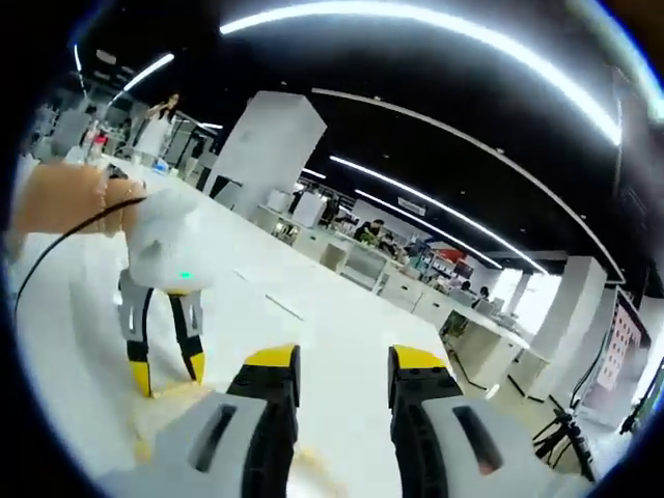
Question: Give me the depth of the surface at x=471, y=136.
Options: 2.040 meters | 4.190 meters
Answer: 2.040 meters

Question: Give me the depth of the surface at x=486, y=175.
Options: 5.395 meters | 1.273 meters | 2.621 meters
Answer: 2.621 meters

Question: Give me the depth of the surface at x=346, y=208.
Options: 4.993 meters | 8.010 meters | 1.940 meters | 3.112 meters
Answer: 4.993 meters

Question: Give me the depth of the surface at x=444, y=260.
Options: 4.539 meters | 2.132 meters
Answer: 4.539 meters

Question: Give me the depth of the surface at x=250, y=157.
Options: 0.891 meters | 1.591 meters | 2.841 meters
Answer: 2.841 meters

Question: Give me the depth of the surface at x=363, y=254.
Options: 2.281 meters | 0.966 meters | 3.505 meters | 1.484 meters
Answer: 2.281 meters

